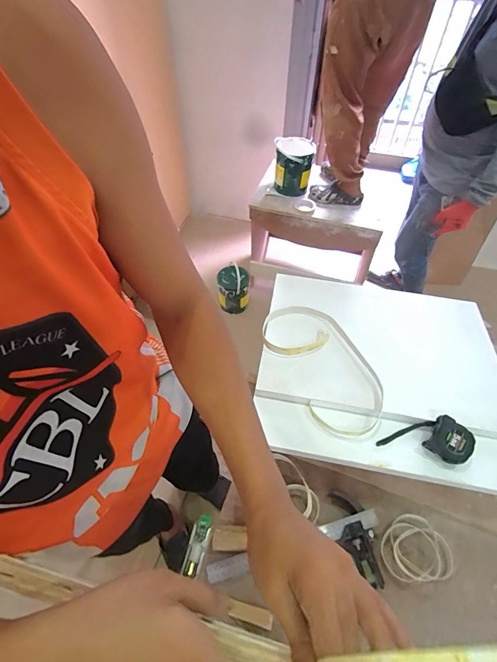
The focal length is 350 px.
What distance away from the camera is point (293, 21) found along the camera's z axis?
68.36 inches

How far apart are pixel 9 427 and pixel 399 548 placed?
0.644m

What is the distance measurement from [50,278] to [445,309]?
2.872ft

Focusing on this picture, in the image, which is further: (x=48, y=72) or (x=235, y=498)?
(x=235, y=498)

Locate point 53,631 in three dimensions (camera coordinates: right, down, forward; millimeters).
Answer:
(-128, 195, 246)

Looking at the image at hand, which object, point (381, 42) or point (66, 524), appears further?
point (381, 42)

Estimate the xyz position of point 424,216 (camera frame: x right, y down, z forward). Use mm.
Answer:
(706, -463, 1350)

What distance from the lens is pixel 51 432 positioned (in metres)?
0.326

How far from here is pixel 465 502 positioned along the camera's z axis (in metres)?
0.664

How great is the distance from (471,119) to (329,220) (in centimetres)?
60.6

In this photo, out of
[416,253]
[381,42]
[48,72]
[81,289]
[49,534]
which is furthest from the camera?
[416,253]

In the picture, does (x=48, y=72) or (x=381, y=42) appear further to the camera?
(x=381, y=42)

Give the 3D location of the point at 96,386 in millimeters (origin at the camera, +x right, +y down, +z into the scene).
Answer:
(-157, 55, 365)

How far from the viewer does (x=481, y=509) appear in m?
0.655

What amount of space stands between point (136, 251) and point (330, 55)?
132.4 cm

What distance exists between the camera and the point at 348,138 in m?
1.330

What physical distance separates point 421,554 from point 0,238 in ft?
2.571

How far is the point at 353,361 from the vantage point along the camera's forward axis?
28.43 inches

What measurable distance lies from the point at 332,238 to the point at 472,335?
924 mm

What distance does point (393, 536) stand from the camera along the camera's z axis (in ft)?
2.142

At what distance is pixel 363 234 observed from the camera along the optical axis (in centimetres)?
150.9

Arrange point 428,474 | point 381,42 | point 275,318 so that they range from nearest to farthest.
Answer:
point 428,474, point 275,318, point 381,42

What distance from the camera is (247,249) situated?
210.8 centimetres
